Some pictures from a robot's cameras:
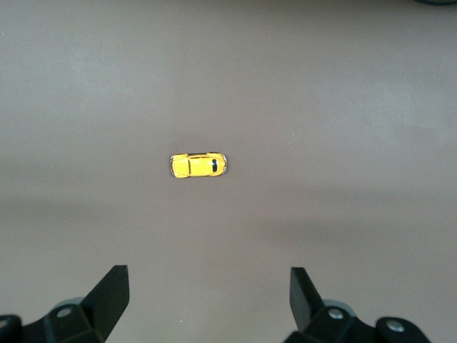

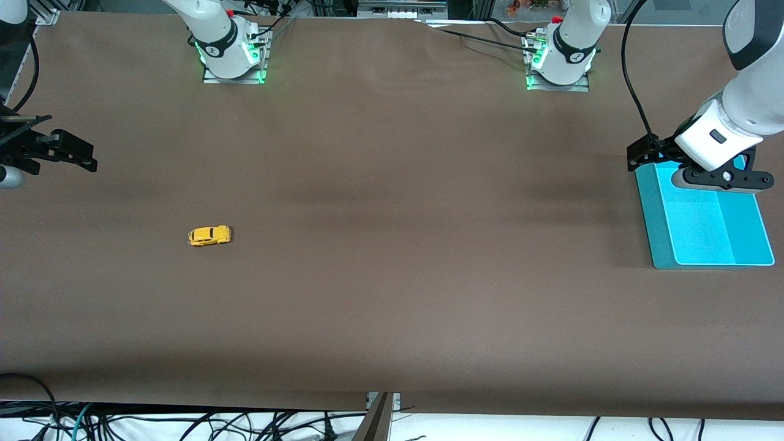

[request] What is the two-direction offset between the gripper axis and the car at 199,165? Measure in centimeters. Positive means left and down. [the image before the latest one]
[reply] 4.5, -3.0
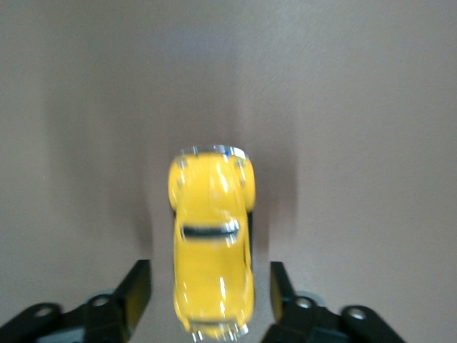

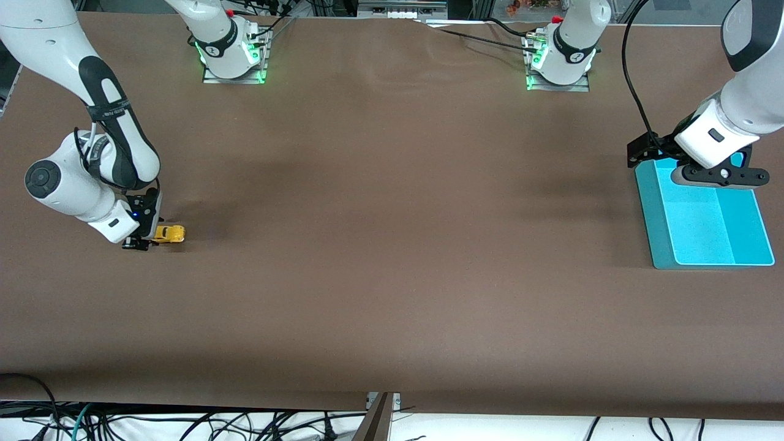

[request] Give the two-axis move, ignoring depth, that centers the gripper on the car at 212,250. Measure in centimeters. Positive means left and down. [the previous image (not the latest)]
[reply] -0.2, -2.8
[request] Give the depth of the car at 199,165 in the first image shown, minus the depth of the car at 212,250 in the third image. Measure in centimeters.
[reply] 40.8
